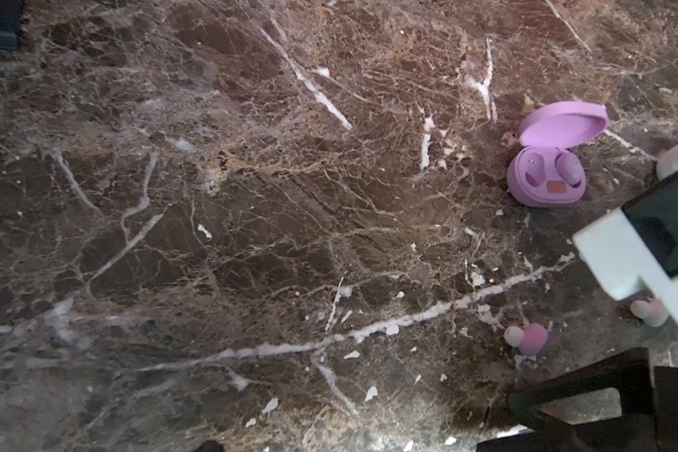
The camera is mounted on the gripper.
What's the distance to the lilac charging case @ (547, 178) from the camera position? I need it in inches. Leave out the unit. 9
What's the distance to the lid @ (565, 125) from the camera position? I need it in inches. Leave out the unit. 9
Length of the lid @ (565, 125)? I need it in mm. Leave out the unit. 60
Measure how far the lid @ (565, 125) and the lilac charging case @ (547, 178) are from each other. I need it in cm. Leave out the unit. 3
